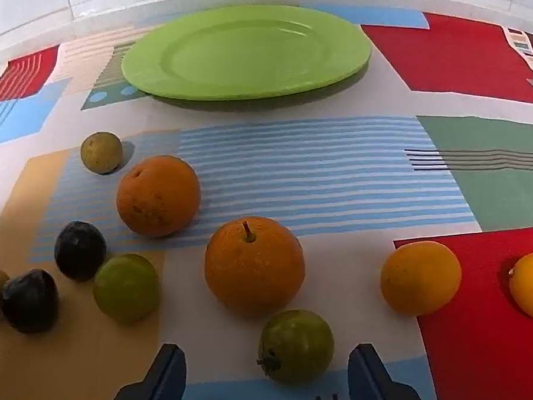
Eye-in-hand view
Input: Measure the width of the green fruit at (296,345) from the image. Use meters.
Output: 0.026 meters
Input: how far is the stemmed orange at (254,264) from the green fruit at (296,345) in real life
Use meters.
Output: 0.032 meters
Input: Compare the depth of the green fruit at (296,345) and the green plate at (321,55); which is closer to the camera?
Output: the green fruit
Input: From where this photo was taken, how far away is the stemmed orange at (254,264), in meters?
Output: 0.130 meters
